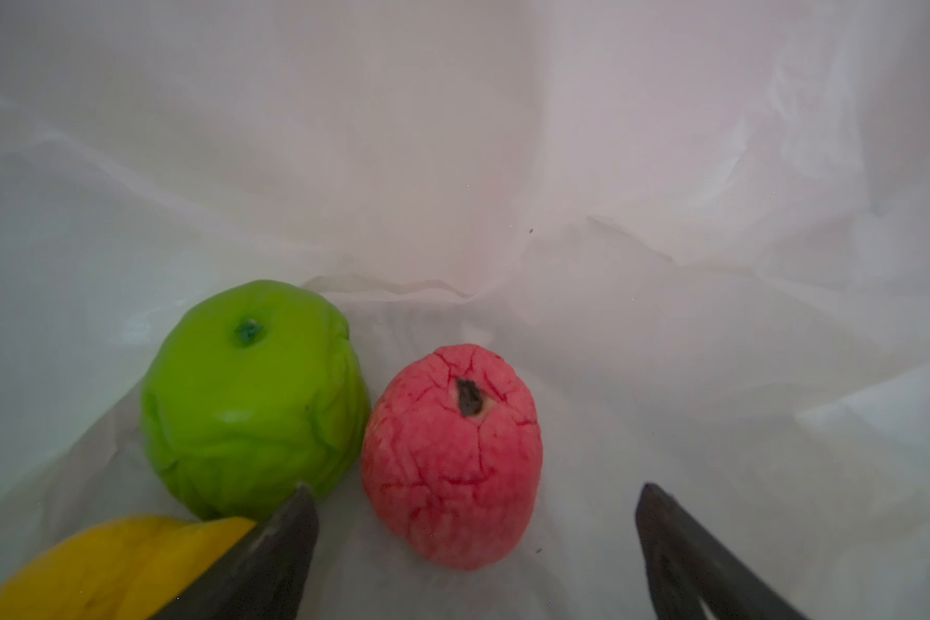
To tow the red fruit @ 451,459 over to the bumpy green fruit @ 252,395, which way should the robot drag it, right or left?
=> left
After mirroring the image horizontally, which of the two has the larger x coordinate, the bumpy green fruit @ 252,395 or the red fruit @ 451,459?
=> the bumpy green fruit
